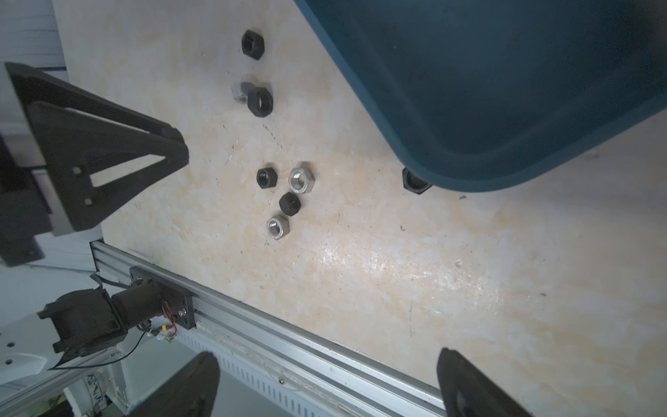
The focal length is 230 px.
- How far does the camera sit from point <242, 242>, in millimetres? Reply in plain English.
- Seen from the camera, point <242, 242> lies at a depth of 317 mm.
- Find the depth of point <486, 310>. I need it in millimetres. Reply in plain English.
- The camera is separated from point <486, 310> by 187 mm.
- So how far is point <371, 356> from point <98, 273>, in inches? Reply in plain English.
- distance from point <371, 356> to point <98, 273> is roughly 27.6 in
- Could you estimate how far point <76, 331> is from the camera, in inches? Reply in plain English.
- Point <76, 331> lies at roughly 12.9 in from the camera.
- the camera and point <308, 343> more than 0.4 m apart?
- No.
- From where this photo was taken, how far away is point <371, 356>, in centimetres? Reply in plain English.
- The depth of point <371, 356> is 25.2 cm.
